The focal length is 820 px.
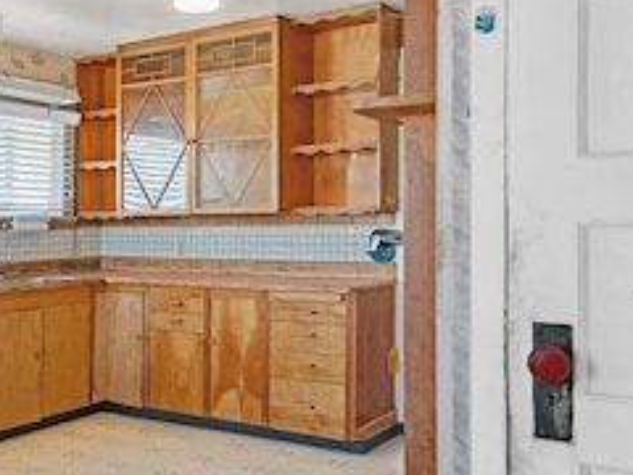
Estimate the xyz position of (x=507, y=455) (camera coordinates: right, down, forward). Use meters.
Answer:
(0.28, 0.32, 1.28)

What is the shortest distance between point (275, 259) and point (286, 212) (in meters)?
0.44

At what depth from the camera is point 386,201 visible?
491cm

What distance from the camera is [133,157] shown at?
5534 mm

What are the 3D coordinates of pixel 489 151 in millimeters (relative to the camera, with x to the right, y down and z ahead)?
(253, -129, 1288)

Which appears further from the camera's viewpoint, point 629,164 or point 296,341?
point 296,341

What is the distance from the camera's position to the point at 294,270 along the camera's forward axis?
5301mm

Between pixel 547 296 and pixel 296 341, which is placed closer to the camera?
pixel 547 296

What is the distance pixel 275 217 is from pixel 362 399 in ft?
4.42

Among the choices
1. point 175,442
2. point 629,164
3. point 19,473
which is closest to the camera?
point 629,164

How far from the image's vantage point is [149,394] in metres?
5.08

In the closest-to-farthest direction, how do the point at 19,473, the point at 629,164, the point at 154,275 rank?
the point at 629,164
the point at 19,473
the point at 154,275

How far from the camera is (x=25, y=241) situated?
5.41 metres

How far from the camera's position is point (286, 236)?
5.36 meters

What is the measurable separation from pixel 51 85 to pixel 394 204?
2.42 meters

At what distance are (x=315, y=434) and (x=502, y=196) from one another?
11.6 ft

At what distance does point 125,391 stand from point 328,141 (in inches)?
80.4

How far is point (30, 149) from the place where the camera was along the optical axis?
542 cm

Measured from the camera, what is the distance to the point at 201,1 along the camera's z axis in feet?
13.5

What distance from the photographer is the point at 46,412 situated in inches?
188

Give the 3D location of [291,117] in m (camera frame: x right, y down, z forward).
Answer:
(-0.17, -0.73, 5.03)

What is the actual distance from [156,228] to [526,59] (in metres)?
4.75

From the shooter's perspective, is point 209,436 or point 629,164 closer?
point 629,164
